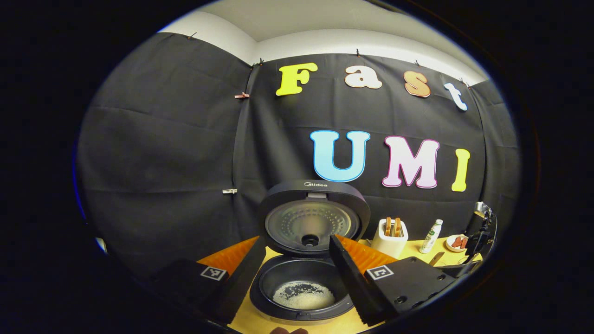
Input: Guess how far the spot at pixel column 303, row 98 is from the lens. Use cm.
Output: 83.4
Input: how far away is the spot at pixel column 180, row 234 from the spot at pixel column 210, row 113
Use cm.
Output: 80.3
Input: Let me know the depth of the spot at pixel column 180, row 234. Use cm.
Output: 52.8
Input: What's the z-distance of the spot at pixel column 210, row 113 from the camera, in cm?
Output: 72.2
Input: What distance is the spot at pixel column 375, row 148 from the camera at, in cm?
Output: 71.1
